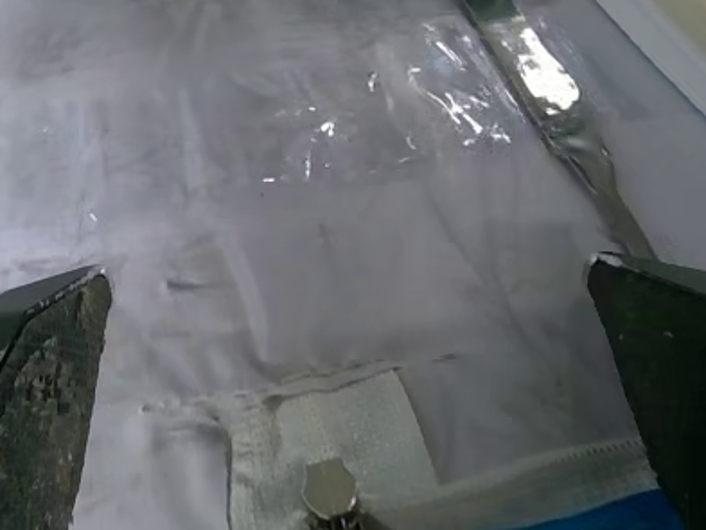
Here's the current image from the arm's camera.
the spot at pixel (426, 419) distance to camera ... 3.9 inches
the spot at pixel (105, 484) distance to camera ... 3.6 inches
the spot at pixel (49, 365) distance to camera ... 2.9 inches
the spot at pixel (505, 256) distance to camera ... 4.5 inches
